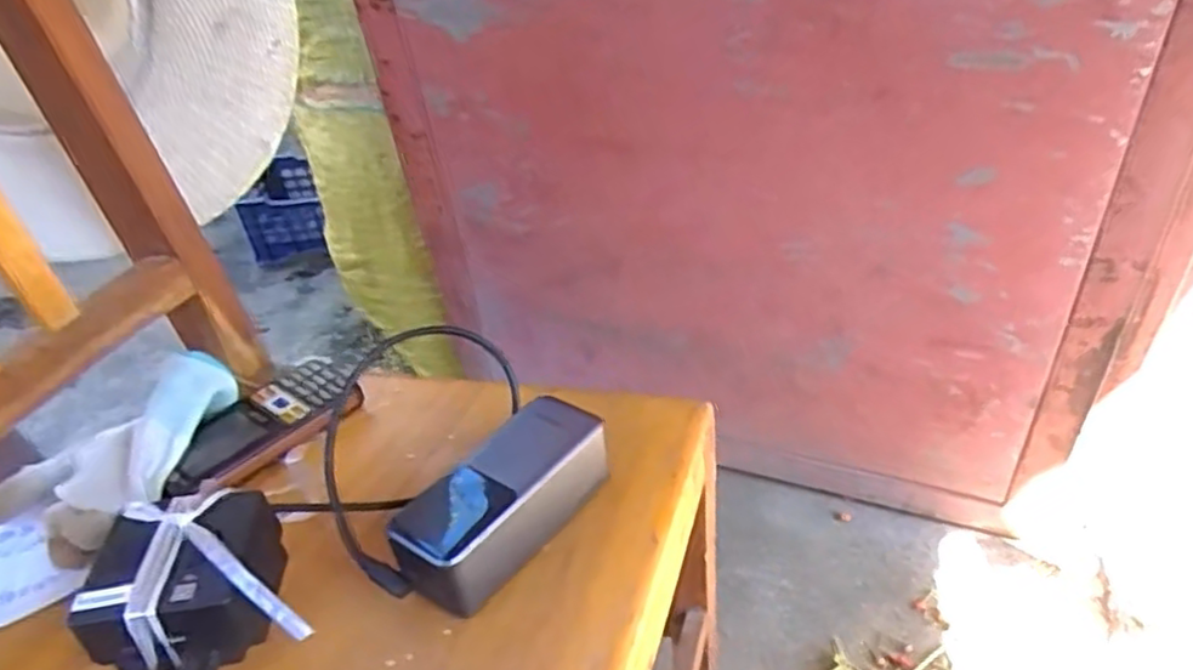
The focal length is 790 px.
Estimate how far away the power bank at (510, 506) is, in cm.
46.0
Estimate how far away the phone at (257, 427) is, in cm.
53.2
